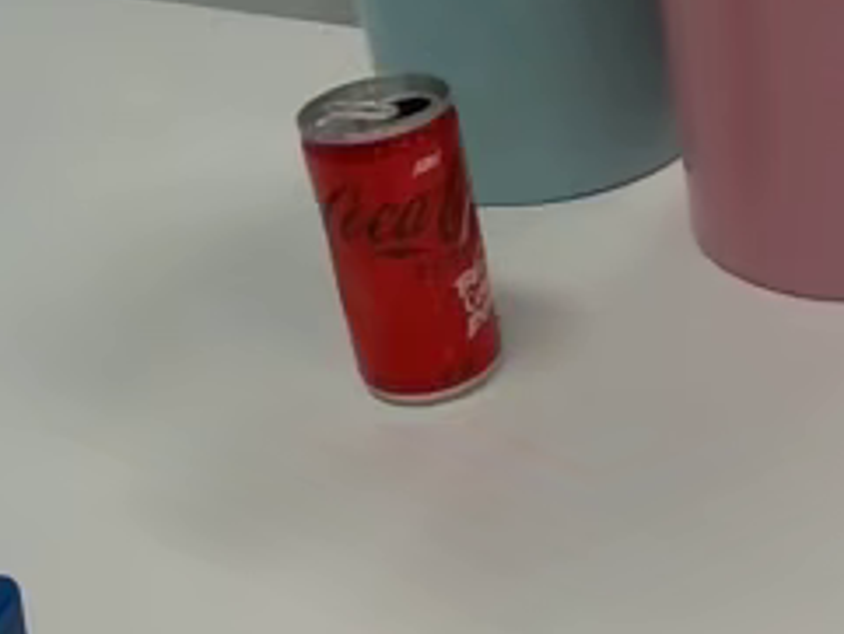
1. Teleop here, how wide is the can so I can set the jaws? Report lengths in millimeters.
49 millimeters.
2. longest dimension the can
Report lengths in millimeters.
111 millimeters.
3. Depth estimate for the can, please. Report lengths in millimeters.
439 millimeters.
